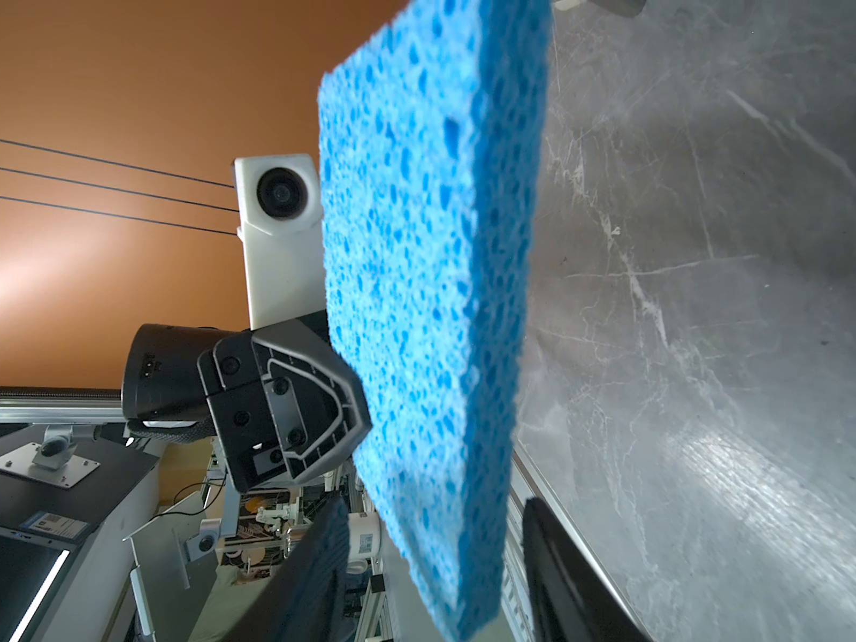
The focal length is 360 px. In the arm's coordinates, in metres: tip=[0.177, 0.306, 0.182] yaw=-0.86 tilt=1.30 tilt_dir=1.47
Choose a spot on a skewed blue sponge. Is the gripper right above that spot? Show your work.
Skewed blue sponge: at (433, 103)
Where the gripper would land: (437, 519)
Gap right in the image ≈ 0.053 m
Gap up in the image ≈ 0.069 m
Image right, in the arm's axes = (cos(yaw), sin(yaw)) = (cos(-0.86), sin(-0.86)) = (0.652, -0.758)
Image up, in the arm's axes = (-sin(yaw), cos(yaw)) = (0.758, 0.652)
Move = gap right · image right + gap up · image up = 0.053 · (0.652, -0.758) + 0.069 · (0.758, 0.652) = (0.087, 0.005) m
New position = tip + move = (0.177, 0.306) + (0.087, 0.005) = (0.264, 0.311) m
Length of the move = √(0.087² + 0.005²) = 0.087 m
Lined up (within 0.02 m)? 0.087 ≥ 0.02, so no
